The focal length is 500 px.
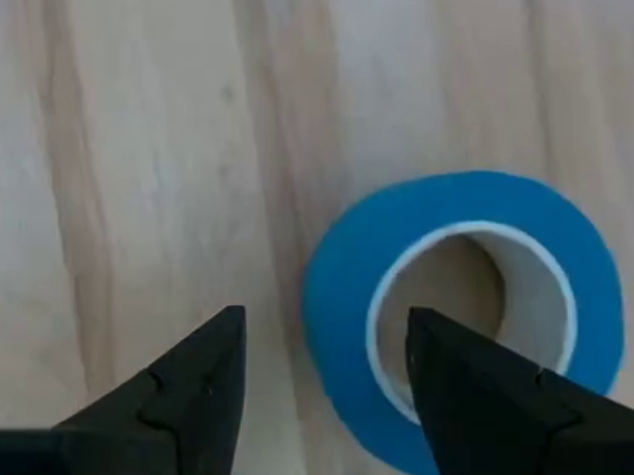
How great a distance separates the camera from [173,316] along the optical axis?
0.116m

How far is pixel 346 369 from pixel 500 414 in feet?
0.115

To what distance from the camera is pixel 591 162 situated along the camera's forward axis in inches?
5.18

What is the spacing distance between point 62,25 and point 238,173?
0.053 metres

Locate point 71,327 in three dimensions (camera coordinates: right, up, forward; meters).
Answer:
(-0.057, -0.021, 0.112)

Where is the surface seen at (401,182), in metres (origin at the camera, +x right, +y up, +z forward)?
(0.020, 0.013, 0.123)

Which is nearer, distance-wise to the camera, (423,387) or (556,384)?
(556,384)

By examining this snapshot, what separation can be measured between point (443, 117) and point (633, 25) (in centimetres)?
5.6

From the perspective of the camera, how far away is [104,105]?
0.112m

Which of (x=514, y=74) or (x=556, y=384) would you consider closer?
(x=556, y=384)

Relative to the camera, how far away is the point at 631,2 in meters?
0.132

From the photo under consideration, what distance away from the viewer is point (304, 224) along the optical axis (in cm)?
12.0

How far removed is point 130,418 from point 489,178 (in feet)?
0.269

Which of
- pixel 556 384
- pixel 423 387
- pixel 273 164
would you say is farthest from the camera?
pixel 273 164

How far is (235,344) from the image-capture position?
0.087 m

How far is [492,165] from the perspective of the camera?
0.127 meters

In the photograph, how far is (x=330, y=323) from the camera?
0.103 metres

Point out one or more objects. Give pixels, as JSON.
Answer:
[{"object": "blue tape roll", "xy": [468, 315]}]
